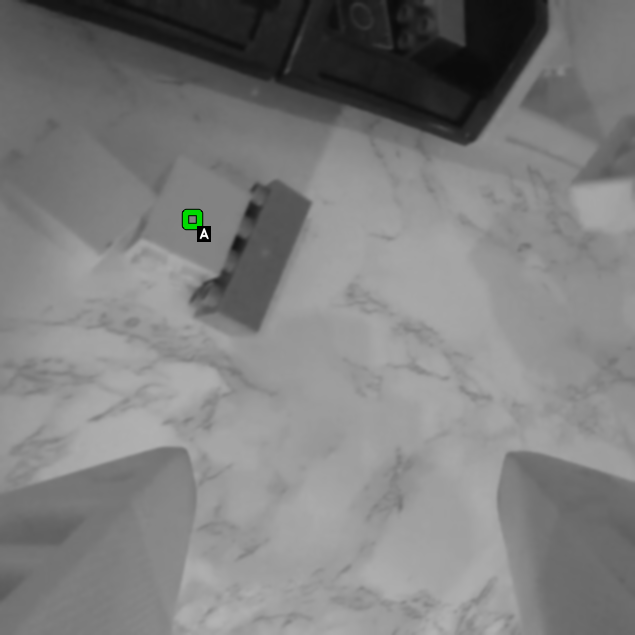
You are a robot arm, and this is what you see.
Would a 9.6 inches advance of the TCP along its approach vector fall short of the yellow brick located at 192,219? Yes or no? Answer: No
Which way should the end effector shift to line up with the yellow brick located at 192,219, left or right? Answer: Left
